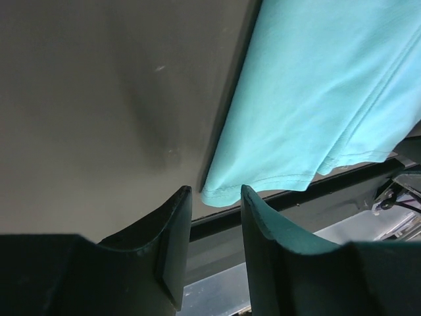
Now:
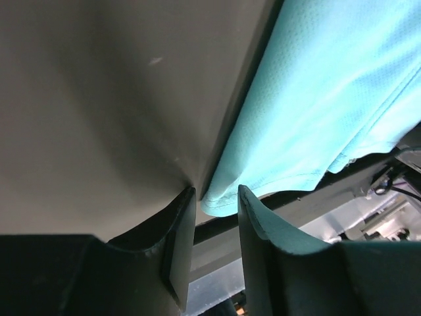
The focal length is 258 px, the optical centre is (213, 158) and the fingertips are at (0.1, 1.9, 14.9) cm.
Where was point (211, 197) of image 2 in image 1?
[208, 187]
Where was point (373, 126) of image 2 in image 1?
[355, 131]
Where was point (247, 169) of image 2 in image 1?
[239, 164]
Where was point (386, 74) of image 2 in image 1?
[357, 85]
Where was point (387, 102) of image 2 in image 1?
[363, 110]
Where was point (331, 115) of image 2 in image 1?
[311, 120]
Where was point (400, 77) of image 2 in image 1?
[370, 87]
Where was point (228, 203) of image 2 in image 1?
[223, 195]
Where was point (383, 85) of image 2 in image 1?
[356, 94]
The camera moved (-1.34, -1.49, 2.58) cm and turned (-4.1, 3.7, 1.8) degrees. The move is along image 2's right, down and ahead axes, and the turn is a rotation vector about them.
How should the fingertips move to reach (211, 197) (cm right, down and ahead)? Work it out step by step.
Match in image 1: (208, 187)
Lens distortion: small
Without the rotation = (208, 187) rotated by (4.1, -3.7, -1.8) degrees = (192, 169)
Disparity in y = 169 − 197 = -28 px
Pixels from centre = 169 − 158 = 11 px
Depth = (focal length × move down − pixels from centre × move ahead) ÷ disparity = (258 × (-1.49) − 11 × 2.58) ÷ (-28) = (-384.42 − 28.38) ÷ (-28) = -412.8 ÷ (-28) = 14.7 cm
Right of the camera = (x − centre x) × depth ÷ focal length = (211 − 213) × 14.7 ÷ 258 = -0.1 cm
Down from the camera = (y − centre y) × depth ÷ focal length = (197 − 158) × 14.7 ÷ 258 = 2.2 cm
Offset = (right, down, depth) − fingertips = (-0.1, 2.2, 14.7) − (0.1, 1.9, 14.9) = (-0.2, 0.3, -0.2) cm
Between the fingers? yes
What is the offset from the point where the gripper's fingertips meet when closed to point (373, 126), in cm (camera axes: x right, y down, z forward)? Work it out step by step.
Match in image 1: (355, 131)
Lens distortion: small
Without the rotation = (355, 131) rotated by (4.1, -3.7, -1.8) degrees = (334, 109)
Disparity in x = 334 − 373 = -39 px
Pixels from centre = 334 − 213 = 121 px
Depth = (focal length × move right − pixels from centre × move ahead) ÷ disparity = (258 × (-1.34) − 121 × 2.58) ÷ (-39) = (-345.72 − 312.18) ÷ (-39) = -657.9 ÷ (-39) = 16.9 cm
Right of the camera ≈ 10.6 cm
Down from the camera ≈ -2.2 cm
Offset = (right, down, depth) − fingertips = (10.6, -2.2, 16.9) − (0.1, 1.9, 14.9) = (10.5, -4.1, 2.0) cm
Between the fingers? no
